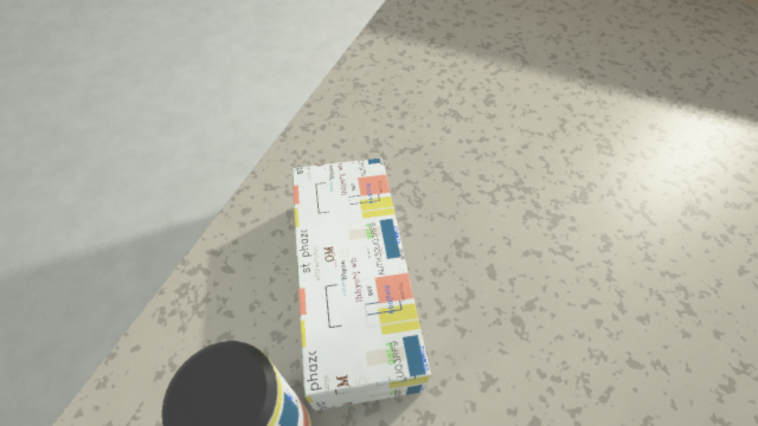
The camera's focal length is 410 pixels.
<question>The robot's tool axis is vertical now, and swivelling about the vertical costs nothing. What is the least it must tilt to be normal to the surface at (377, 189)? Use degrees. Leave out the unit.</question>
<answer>0</answer>
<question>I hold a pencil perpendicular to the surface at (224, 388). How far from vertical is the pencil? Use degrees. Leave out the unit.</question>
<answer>0</answer>
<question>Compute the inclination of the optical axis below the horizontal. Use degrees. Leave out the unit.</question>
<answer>55</answer>
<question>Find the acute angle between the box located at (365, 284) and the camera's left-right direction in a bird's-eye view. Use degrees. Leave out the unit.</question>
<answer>81</answer>
